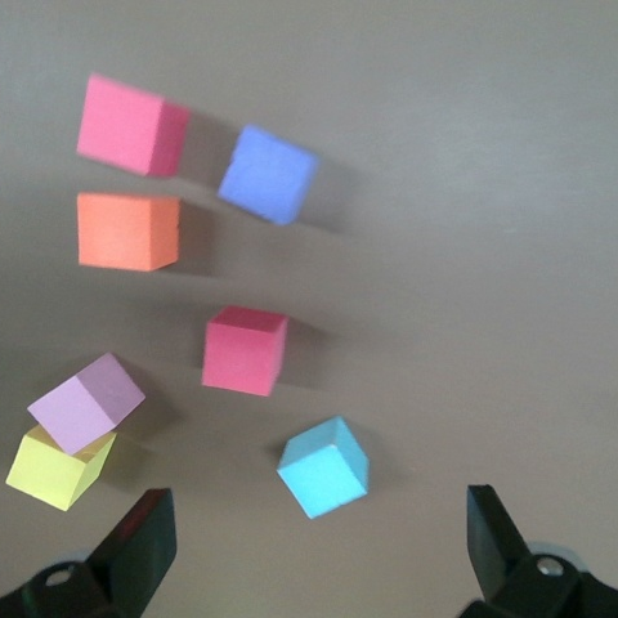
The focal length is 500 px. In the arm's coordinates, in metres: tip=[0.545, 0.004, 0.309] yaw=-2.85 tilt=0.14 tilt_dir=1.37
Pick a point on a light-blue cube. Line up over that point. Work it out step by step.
Light-blue cube: pixel (323, 468)
Where the gripper would land: (361, 294)
Gap right in the image ~ -0.033 m
Gap up in the image ~ -0.150 m
Image right, in the arm's axes = (cos(yaw), sin(yaw)) = (cos(-2.85), sin(-2.85)) = (-0.958, -0.287)
Image up, in the arm's axes = (-sin(yaw), cos(yaw)) = (0.287, -0.958)
Move = gap right * image right + gap up * image up = -0.033 * (-0.958, -0.287) + (-0.150) * (0.287, -0.958) = (-0.011, 0.153) m
Goal = tip + move = (0.545, 0.004) + (-0.011, 0.153) = (0.534, 0.157) m
Distance to move = sqrt((-0.011)**2 + 0.153**2) = 0.153 m
Lined up before moving (within 0.02 m)? 0.153 >= 0.02, so no
